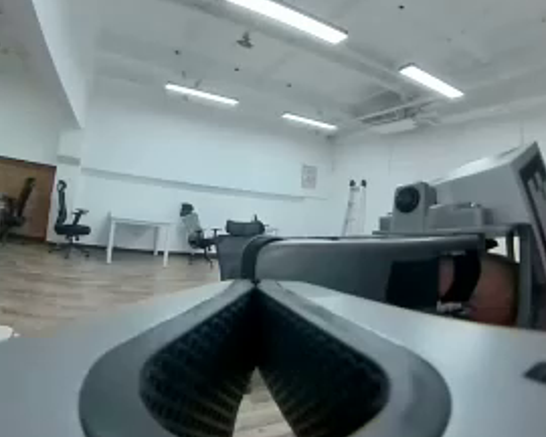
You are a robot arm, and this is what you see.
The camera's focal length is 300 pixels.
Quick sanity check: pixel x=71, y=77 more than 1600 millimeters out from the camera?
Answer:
yes
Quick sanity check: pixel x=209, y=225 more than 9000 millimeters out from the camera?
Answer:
no
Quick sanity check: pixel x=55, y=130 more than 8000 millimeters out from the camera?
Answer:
no
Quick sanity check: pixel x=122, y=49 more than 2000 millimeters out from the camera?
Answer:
yes
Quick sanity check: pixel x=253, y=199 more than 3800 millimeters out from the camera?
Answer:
yes
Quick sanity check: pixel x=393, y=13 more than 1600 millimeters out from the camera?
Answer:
yes
